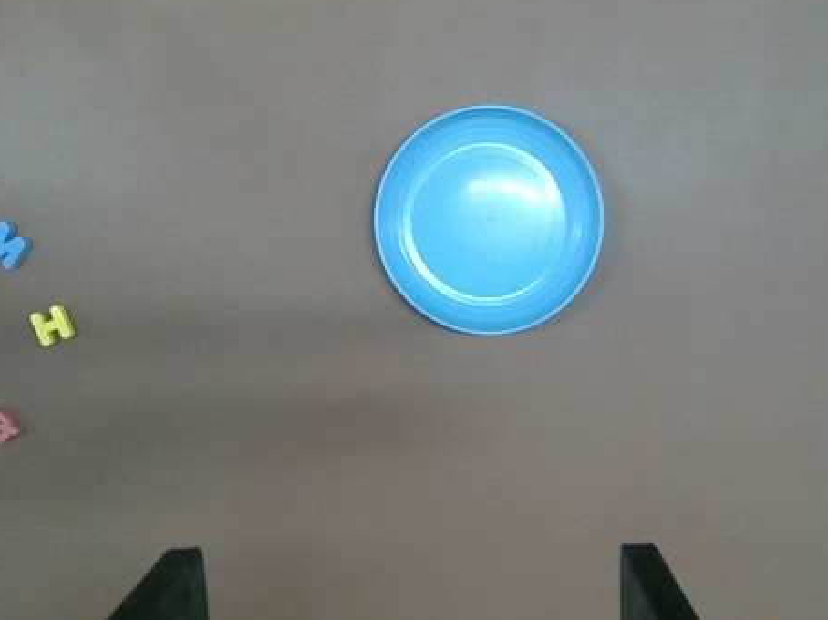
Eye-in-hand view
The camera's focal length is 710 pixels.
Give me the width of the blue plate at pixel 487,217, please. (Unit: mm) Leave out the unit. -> 198
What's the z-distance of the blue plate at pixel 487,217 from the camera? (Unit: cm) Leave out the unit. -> 62.9
